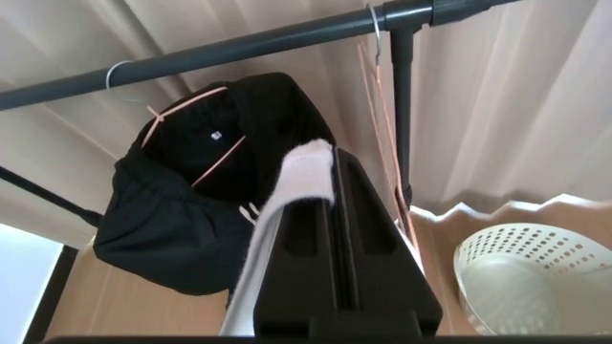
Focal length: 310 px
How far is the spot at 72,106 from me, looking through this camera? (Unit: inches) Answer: Approximately 27.9 in
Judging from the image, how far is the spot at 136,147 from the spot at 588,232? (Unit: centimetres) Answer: Approximately 146.5 cm
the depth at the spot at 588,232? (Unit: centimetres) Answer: Approximately 111.0 cm
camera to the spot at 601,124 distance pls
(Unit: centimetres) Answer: Approximately 78.1 cm
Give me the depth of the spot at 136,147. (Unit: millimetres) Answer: Approximately 426 mm
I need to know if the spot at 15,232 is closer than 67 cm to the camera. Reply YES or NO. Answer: NO
